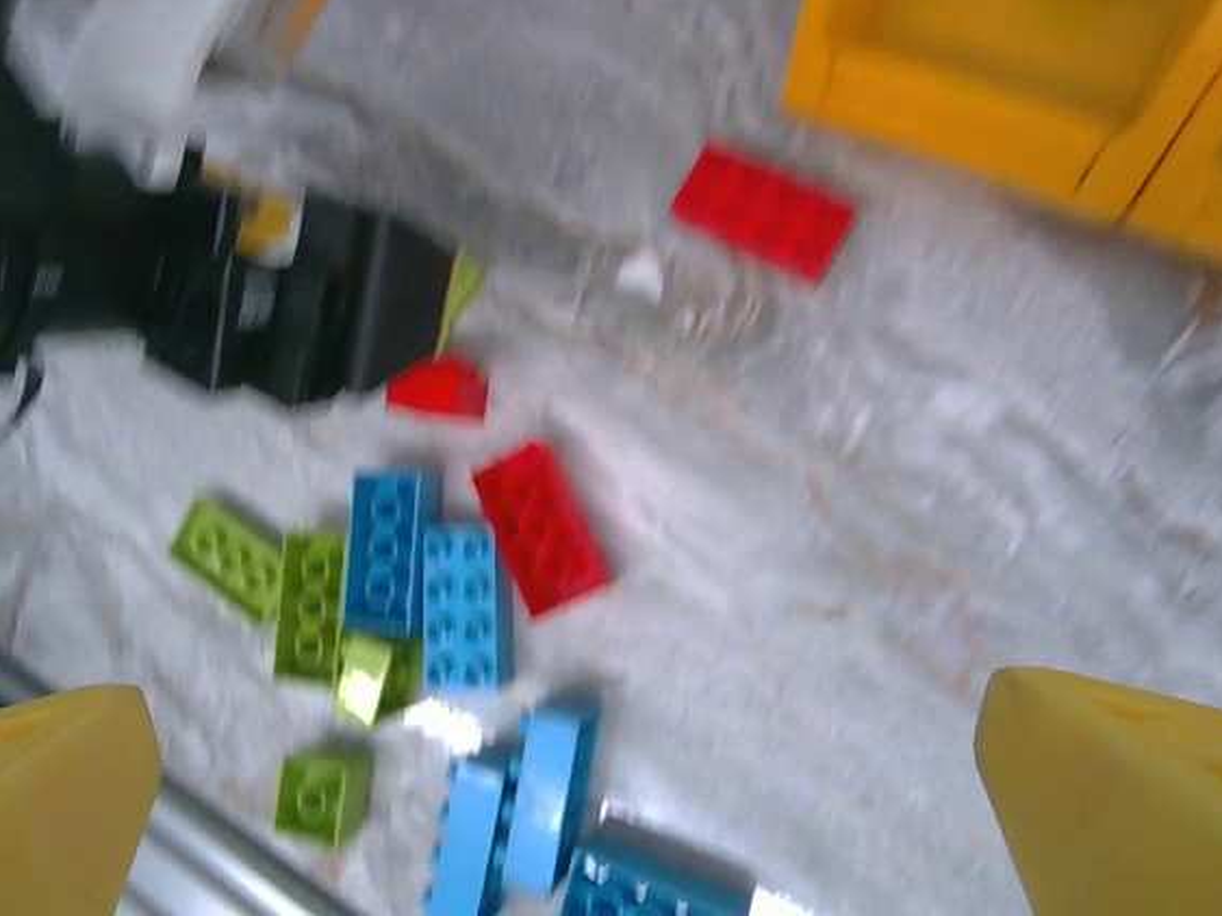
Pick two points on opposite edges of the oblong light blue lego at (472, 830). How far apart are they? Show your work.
Real size ≈ 2.4 cm
Opposite edges: (441, 826), (506, 835)
Size in pixels = √((506 - 441)² + (835 - 826)²) = 66 px
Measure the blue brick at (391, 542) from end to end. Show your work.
Real size ≈ 6.8 cm
Opposite edges: (380, 637), (400, 469)
Size in pixels = √((400 - 380)² + (637 - 469)²) = 169 px
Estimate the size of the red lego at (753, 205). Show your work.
Real size ≈ 6.3 cm
Opposite edges: (689, 175), (838, 247)
Size in pixels = √((838 - 689)² + (247 - 175)²) = 165 px
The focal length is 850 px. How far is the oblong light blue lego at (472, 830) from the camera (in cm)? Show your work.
Depth = focal length · real size / size in pixels = 850 · 2.4 / 66 = 30.9 cm
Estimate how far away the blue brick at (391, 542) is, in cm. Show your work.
Depth = focal length · real size / size in pixels = 850 · 6.8 / 169 = 34.2 cm
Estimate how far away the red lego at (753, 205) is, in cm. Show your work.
Depth = focal length · real size / size in pixels = 850 · 6.3 / 165 = 32.5 cm
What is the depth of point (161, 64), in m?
0.223
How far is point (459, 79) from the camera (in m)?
0.393
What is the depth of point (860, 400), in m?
0.318
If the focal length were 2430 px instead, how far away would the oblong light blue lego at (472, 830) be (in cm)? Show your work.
Depth = focal length · real size / size in pixels = 2430 · 2.4 / 66 = 88.4 cm
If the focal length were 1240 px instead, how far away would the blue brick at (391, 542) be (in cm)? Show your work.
Depth = focal length · real size / size in pixels = 1240 · 6.8 / 169 = 49.9 cm
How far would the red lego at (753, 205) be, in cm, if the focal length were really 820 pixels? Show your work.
Depth = focal length · real size / size in pixels = 820 · 6.3 / 165 = 31.3 cm
